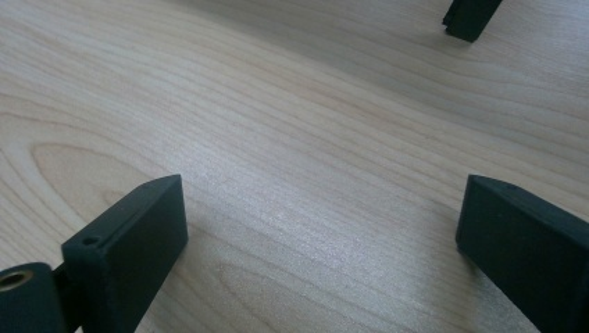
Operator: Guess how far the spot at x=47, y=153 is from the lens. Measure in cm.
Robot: Its depth is about 8.9 cm.
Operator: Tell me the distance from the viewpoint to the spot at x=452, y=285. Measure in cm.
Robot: The depth is 7.0 cm.
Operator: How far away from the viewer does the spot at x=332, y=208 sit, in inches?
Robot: That's 3.1 in.
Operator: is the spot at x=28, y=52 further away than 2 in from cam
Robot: yep
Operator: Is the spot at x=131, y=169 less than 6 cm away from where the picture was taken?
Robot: nope
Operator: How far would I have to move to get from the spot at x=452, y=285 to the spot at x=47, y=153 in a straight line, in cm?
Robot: About 11.6 cm, straight-line.
